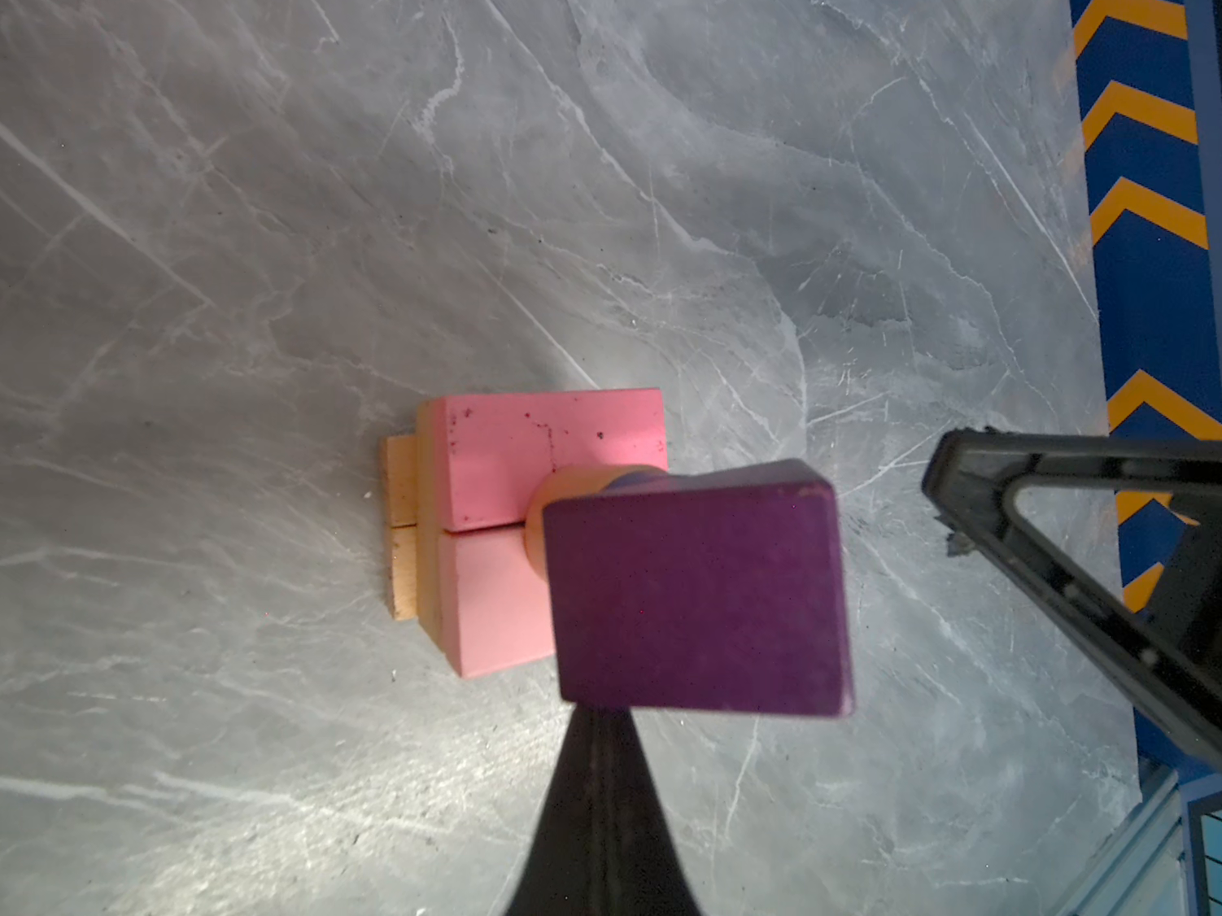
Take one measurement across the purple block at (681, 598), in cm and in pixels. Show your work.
Actual size ≈ 4.1 cm
Edges: (552, 609), (842, 585)
Apparent size = √((842 − 552)² + (609 − 585)²) = 291 px
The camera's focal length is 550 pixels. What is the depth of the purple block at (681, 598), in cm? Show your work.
Depth = focal length × actual size / apparent size = 550 × 4.1 / 291 = 7.7 cm
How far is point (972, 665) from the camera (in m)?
0.335
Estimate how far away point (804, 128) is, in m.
0.278
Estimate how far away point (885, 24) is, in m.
0.318
